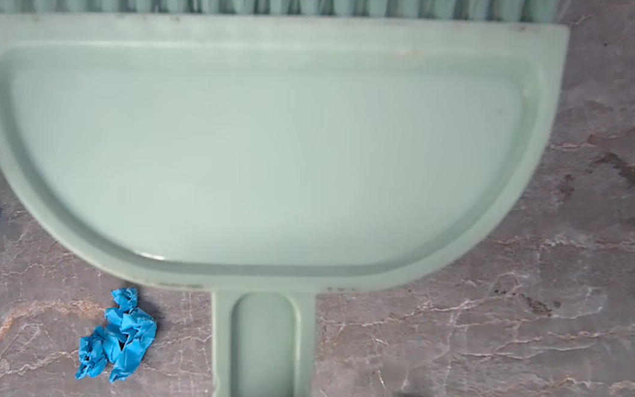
The mint-green brush at column 267, row 146 is how far from the camera?
3.3 in.
Give me the range from the camera to the point at column 292, row 89.
3.3 in.
How far from the point at column 55, row 135 is the mint-green brush at column 267, row 146?
1.7 in.
